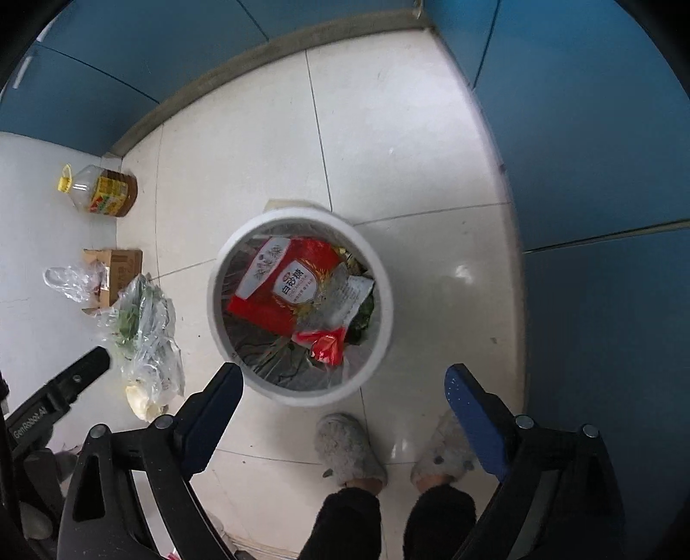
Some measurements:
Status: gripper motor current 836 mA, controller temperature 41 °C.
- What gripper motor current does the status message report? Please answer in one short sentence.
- The reported gripper motor current is 836 mA.
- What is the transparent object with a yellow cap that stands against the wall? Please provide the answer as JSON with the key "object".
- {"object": "bottle"}
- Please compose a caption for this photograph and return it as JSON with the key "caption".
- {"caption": "A round waste bin holding discarded packaging on a tiled floor, viewed from above"}
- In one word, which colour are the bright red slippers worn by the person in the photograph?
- Grey
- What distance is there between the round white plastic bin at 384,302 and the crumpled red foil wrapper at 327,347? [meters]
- ~0.145 m
